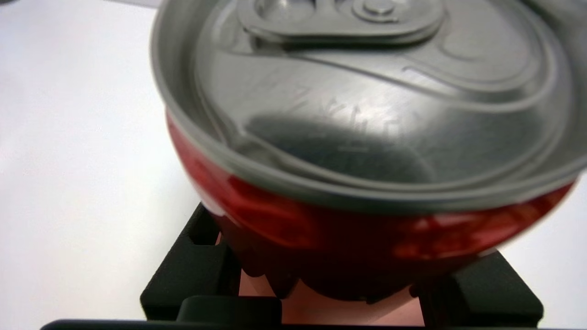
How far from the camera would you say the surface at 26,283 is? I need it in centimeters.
~19.8 centimeters
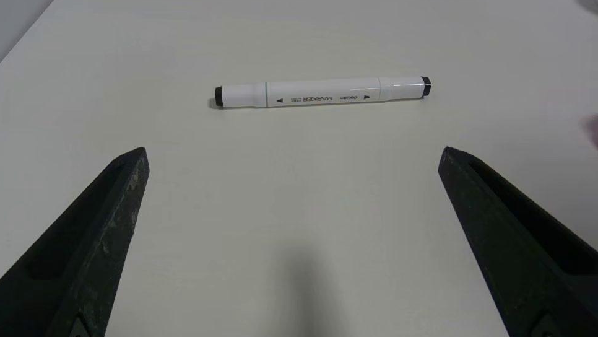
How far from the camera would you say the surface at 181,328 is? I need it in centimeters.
~17.0 centimeters
